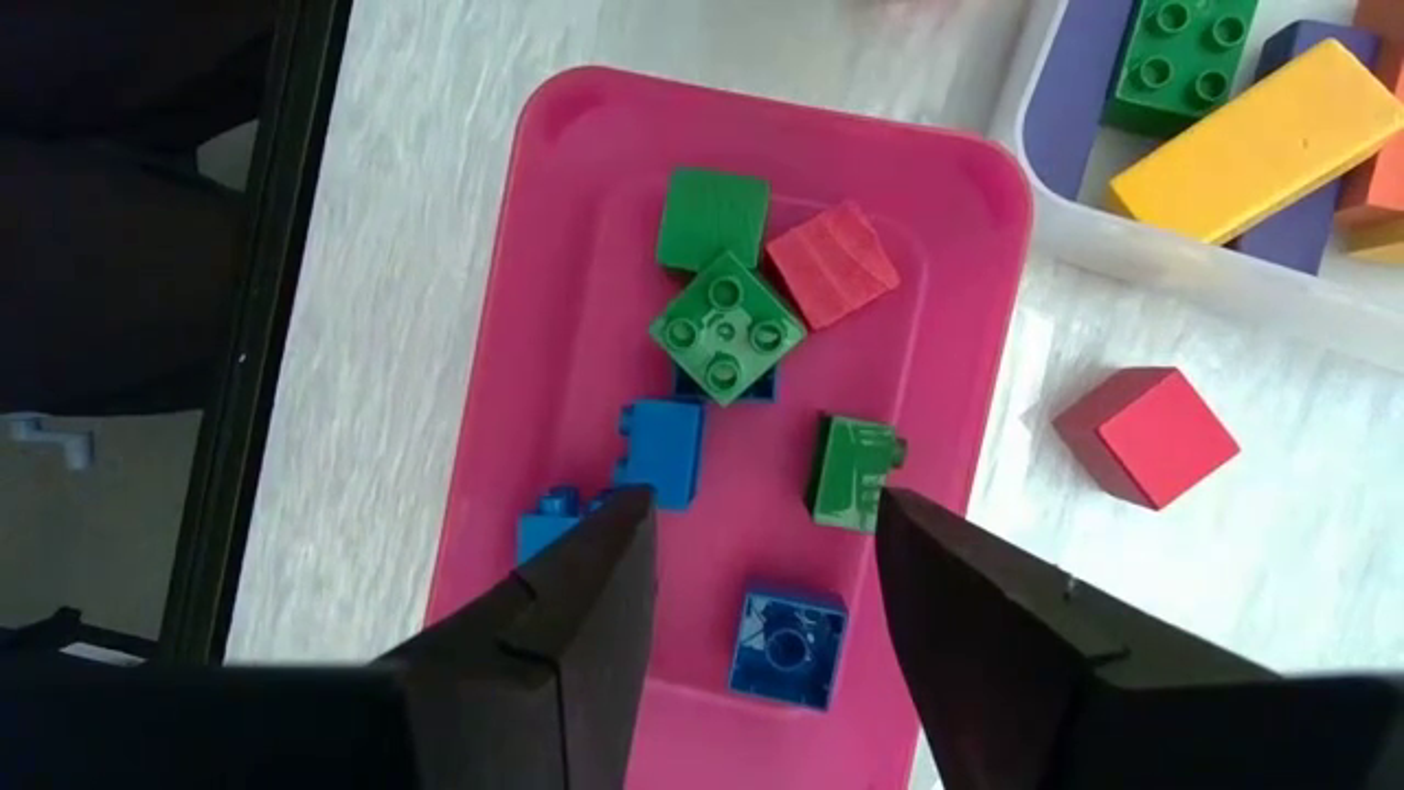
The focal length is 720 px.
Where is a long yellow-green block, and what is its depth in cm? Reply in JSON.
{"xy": [1312, 119], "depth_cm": 18.4}
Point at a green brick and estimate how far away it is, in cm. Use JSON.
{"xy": [1157, 108], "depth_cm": 21.0}
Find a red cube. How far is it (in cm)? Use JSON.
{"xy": [1144, 431], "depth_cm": 20.8}
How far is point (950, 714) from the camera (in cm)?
8.8
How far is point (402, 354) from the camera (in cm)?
25.3
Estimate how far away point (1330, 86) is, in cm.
18.3
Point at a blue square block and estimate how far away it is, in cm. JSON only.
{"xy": [793, 622], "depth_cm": 22.8}
